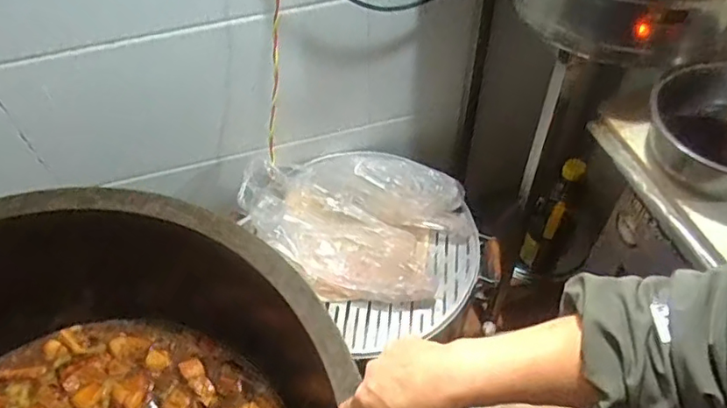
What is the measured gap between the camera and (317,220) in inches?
42.66

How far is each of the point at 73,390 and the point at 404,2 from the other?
0.828 meters

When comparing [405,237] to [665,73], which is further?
[405,237]

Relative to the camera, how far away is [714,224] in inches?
29.02

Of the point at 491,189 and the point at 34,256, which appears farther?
the point at 491,189

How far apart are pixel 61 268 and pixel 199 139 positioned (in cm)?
34.4

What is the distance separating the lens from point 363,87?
1277mm

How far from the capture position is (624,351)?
0.386 metres

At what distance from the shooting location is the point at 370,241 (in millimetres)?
1067

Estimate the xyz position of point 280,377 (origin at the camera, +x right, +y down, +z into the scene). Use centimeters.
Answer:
(-13.8, 29.0, 96.8)

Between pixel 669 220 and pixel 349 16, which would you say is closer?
pixel 669 220

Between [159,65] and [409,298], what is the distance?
59.9 cm

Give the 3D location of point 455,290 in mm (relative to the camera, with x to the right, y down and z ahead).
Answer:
(172, 161, 1082)

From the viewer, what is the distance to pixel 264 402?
849 millimetres

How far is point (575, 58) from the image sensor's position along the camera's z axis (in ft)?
2.656

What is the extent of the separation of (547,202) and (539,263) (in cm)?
29.5

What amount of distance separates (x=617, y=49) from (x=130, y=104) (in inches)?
32.32

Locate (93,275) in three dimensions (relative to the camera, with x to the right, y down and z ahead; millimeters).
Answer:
(-442, 117, 951)

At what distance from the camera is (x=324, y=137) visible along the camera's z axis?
134.9 cm

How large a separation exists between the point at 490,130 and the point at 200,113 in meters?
0.709

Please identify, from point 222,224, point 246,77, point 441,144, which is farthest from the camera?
point 441,144

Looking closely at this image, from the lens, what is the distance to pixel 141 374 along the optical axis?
888mm

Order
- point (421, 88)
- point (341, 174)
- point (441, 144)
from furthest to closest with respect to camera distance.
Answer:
point (441, 144)
point (421, 88)
point (341, 174)
